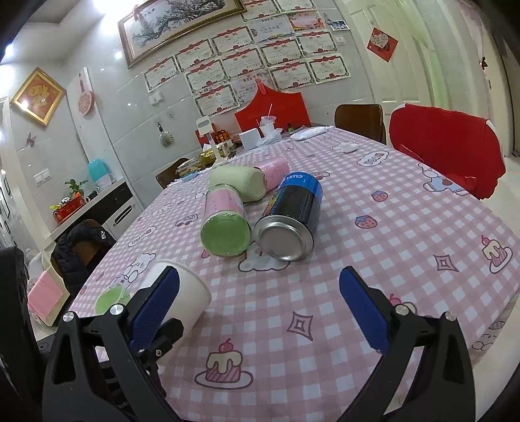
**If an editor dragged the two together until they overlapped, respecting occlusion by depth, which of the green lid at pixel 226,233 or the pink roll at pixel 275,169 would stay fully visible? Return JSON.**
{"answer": "the green lid"}

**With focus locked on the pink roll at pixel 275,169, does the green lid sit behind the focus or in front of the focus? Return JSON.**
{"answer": "in front of the focus"}

